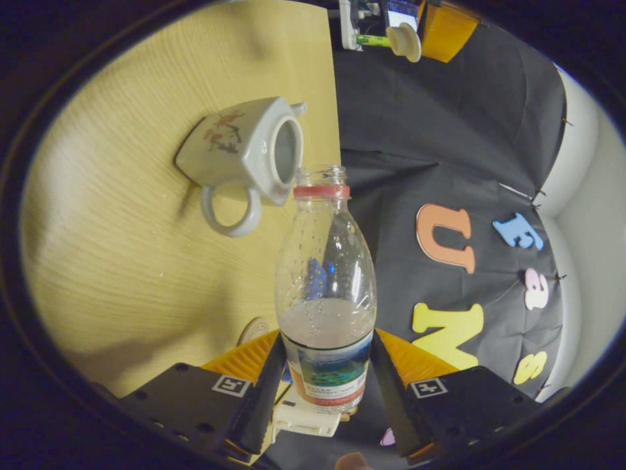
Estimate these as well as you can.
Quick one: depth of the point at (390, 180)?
Approximately 87.7 centimeters.
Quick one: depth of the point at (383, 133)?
Approximately 86.1 centimeters.
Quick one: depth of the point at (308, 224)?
Approximately 9.9 centimeters.
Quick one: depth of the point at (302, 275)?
Approximately 9.5 centimeters.
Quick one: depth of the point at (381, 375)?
Approximately 8.7 centimeters.
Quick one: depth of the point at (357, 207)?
Approximately 79.2 centimeters.
